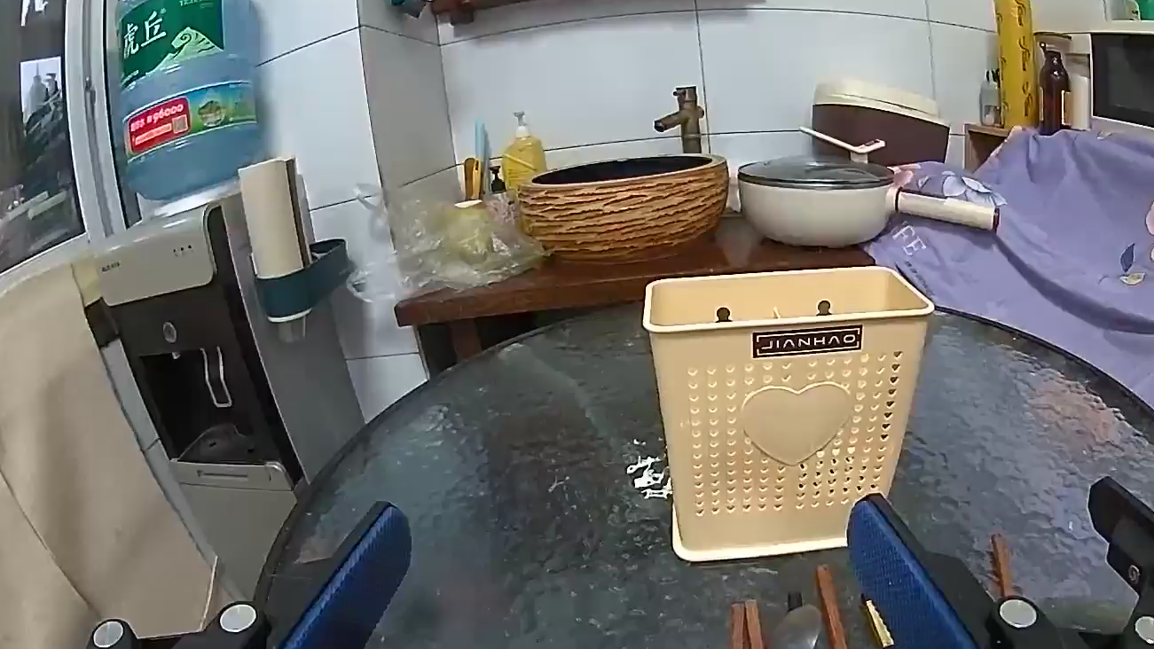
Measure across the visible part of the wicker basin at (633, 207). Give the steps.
Physical size ≈ 35.5 cm
Edge pixels: (522, 221), (726, 198)
Size in pixels = sqrt((726 - 522)^2 + (221 - 198)^2) = 205 px
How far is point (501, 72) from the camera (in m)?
1.119
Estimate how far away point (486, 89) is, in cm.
113.5
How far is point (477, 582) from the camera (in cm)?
31.2
